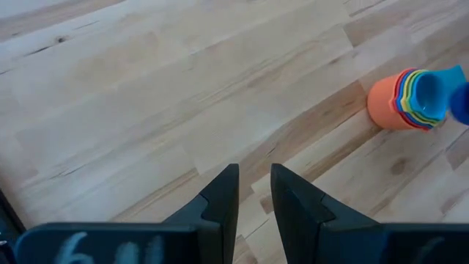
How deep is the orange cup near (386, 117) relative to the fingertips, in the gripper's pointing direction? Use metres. Approx. 0.223 m.
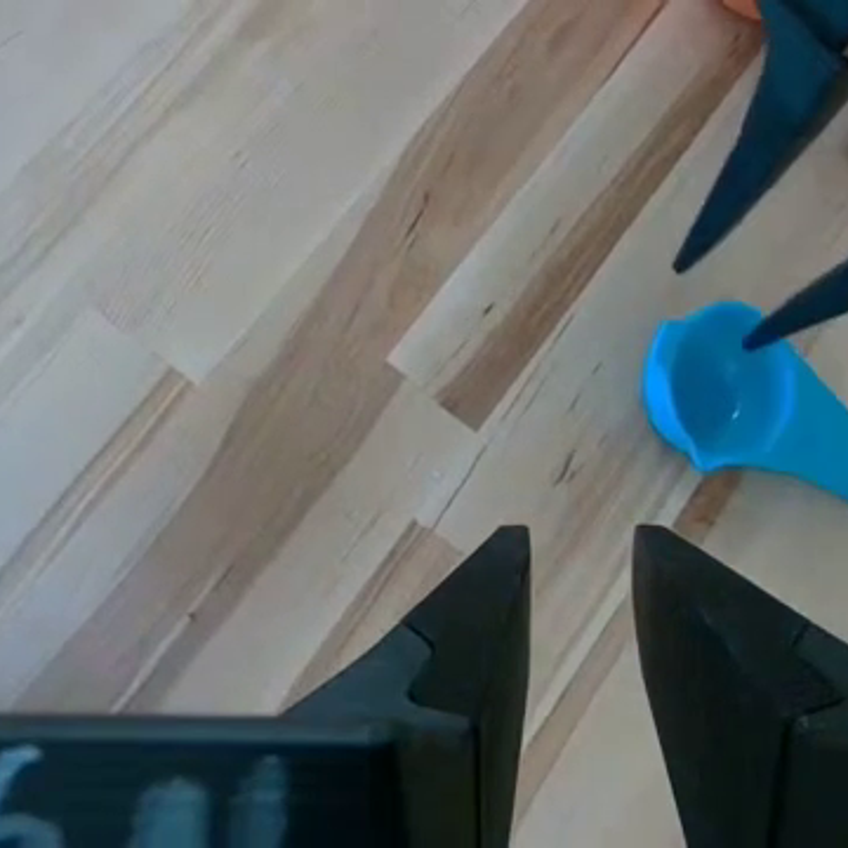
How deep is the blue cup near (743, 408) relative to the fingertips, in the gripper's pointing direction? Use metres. Approx. 0.197 m.
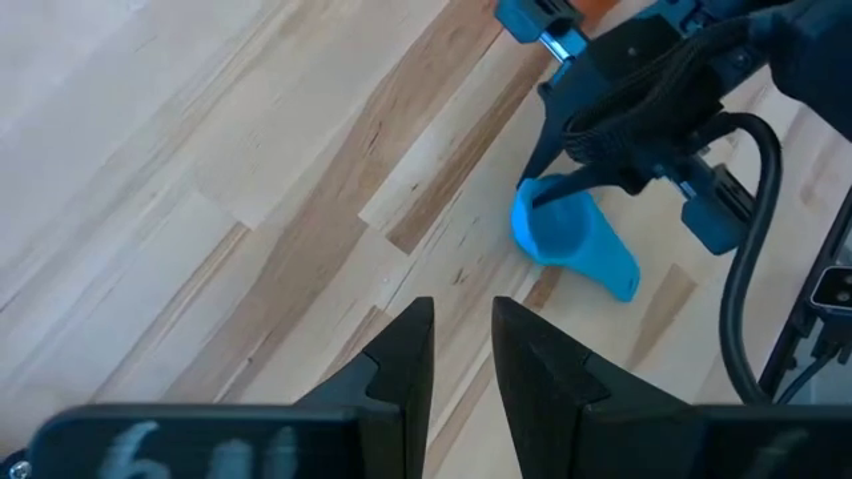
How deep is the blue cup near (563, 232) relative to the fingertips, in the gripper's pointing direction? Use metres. Approx. 0.190 m.
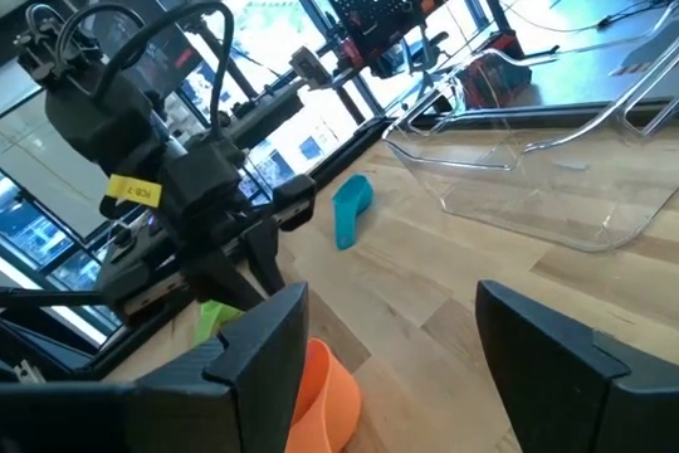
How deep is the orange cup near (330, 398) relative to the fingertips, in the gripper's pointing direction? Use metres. Approx. 0.124 m.
